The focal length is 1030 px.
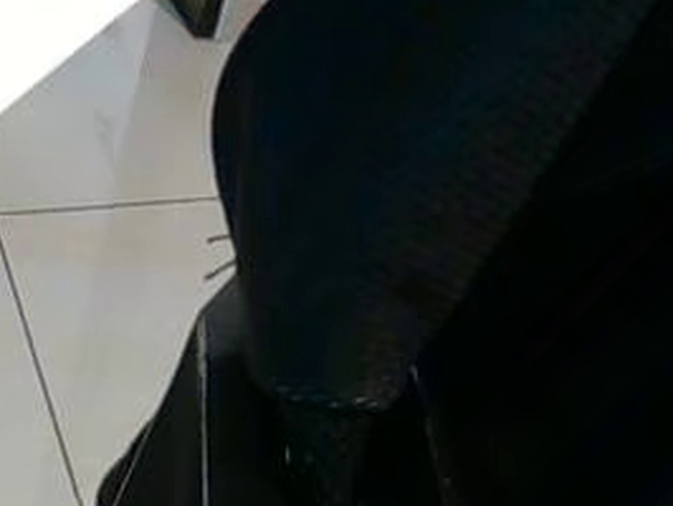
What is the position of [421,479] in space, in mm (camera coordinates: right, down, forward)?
(6, 16, 74)

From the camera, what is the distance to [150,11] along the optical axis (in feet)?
4.728

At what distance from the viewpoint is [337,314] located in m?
0.076

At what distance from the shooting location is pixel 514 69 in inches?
2.87

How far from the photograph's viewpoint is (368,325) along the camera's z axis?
7.6 centimetres

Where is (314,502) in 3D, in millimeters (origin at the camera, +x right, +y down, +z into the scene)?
(-2, 17, 72)

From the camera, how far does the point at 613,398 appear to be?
3.89 inches

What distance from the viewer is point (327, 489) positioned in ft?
0.238

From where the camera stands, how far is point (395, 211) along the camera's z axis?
78 mm

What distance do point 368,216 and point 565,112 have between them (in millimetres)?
16

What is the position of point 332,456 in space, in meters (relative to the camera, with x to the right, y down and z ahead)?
(0.000, 0.014, 0.074)

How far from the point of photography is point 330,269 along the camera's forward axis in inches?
3.03

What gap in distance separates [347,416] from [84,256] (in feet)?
3.335

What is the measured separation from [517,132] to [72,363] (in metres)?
0.930

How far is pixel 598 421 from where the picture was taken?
0.327 feet
